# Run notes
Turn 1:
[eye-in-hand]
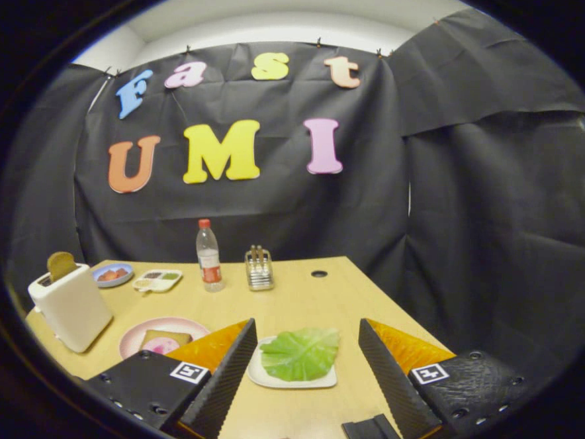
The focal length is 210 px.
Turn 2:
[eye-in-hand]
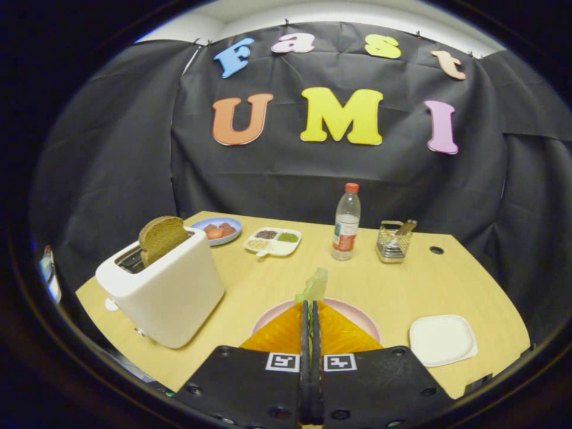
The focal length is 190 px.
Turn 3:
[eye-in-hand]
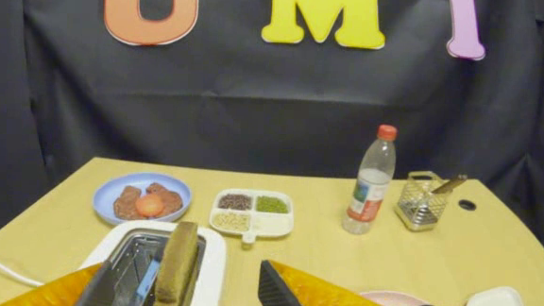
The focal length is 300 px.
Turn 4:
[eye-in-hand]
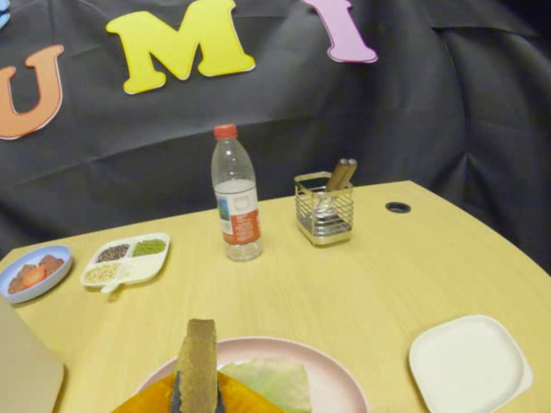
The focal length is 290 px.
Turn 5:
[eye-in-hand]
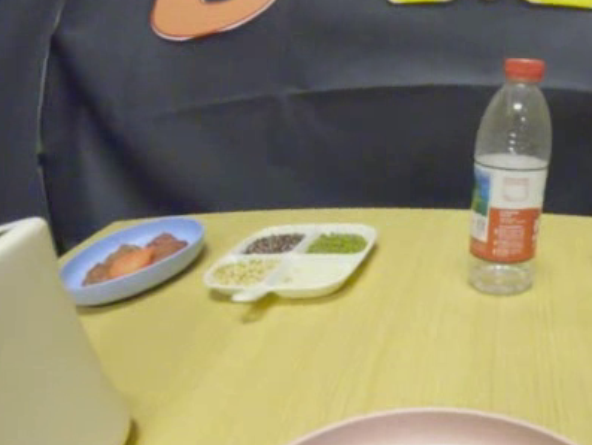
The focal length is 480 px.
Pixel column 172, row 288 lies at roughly 532 millimeters from the camera.
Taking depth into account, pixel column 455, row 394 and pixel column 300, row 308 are 187 millimeters apart.
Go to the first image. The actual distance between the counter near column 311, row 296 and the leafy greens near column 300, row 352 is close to 266 millimeters.
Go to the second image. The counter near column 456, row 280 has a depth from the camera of 333 millimeters.
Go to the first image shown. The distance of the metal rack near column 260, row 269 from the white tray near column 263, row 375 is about 377 millimeters.
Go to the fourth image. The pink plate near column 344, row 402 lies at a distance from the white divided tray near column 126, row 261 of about 422 millimeters.
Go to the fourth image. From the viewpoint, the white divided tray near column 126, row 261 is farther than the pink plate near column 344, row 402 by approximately 258 millimeters.
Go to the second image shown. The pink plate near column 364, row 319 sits 259 millimeters from the camera.
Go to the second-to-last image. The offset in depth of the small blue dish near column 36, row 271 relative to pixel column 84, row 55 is -169 millimeters.
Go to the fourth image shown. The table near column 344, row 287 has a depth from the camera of 367 millimeters.
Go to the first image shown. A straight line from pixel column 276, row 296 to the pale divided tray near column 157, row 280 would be 415 millimeters long.
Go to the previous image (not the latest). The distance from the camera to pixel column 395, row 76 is 770 millimeters.
